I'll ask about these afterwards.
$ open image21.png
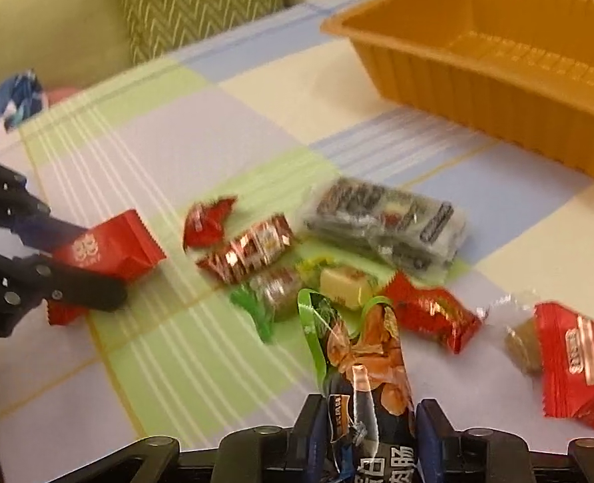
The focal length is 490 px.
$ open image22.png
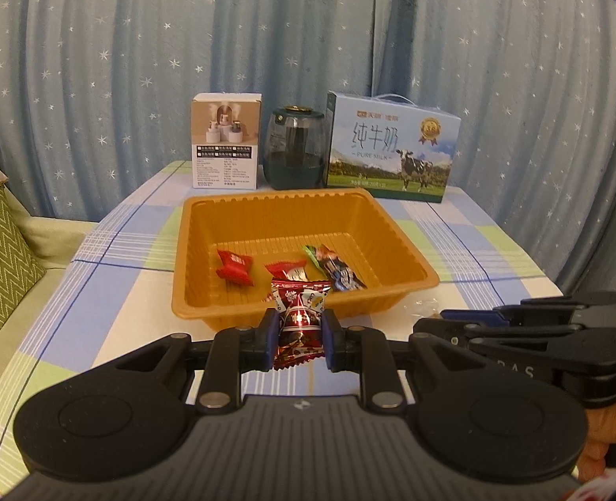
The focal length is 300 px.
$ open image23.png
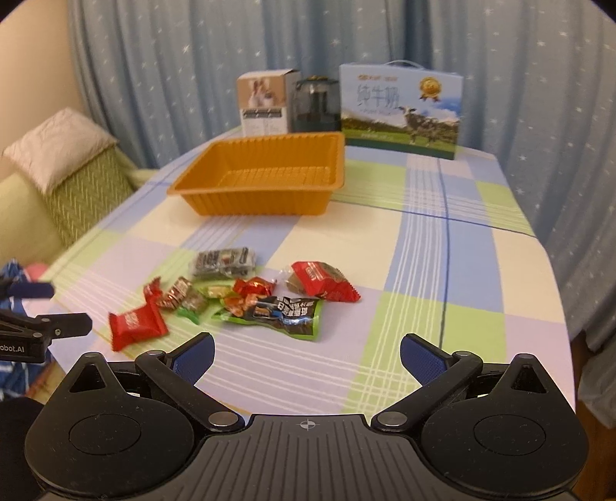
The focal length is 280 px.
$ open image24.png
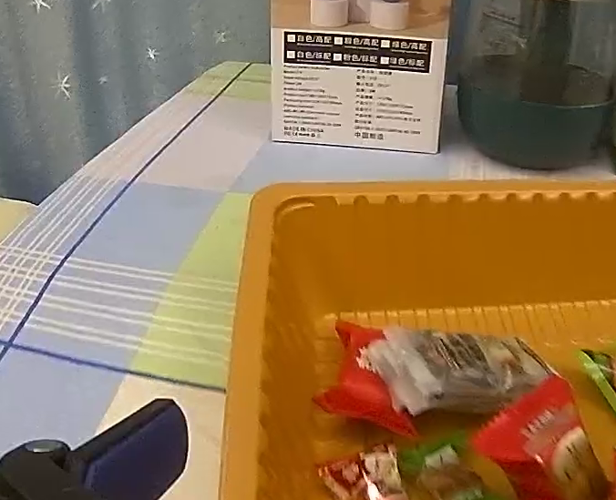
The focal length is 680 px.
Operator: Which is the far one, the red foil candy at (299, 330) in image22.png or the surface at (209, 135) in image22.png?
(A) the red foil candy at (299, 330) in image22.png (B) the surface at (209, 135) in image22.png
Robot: B
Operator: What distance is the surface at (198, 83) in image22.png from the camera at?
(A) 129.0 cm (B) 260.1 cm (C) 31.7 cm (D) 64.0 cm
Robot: D
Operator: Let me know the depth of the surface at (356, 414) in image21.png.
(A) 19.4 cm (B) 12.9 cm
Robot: B
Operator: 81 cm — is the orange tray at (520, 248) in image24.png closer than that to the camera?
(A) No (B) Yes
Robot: B
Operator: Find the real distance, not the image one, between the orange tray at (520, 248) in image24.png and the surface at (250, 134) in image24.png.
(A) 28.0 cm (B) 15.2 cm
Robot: A
